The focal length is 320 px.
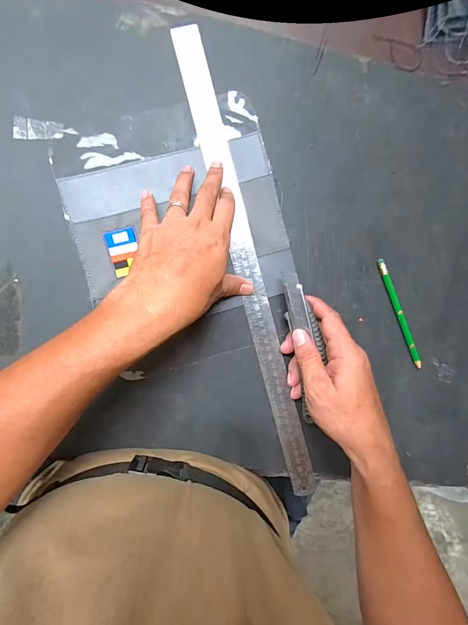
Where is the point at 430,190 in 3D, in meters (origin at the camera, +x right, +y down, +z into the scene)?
(0.230, -0.142, 0.375)

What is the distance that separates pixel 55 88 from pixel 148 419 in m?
0.36

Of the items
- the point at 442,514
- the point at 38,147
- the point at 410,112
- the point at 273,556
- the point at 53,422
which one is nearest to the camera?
the point at 53,422

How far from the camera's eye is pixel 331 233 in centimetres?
36.5

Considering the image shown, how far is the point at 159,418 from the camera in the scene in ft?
1.18

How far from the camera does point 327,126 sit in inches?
14.19

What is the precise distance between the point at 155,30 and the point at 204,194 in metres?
0.19

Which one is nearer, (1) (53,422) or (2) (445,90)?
(1) (53,422)

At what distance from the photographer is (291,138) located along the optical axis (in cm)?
35.5

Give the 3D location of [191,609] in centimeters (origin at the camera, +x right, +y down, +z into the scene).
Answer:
(-2.6, 18.3, 19.8)

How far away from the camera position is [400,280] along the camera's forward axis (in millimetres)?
377

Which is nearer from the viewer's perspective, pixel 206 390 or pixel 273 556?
pixel 273 556

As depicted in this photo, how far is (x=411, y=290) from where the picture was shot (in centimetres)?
38.0

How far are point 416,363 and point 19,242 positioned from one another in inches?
18.11

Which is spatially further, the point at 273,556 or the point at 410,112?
the point at 410,112

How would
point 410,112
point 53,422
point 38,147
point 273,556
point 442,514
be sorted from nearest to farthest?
point 53,422
point 273,556
point 38,147
point 410,112
point 442,514

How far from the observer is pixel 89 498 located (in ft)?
0.91

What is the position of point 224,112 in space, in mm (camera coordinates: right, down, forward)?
(-10, -214, 343)

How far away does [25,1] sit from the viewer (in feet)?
1.04

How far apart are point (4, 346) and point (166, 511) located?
0.774ft

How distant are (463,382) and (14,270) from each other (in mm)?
529

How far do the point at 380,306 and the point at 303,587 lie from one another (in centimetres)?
28.2

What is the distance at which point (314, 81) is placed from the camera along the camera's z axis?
13.99 inches
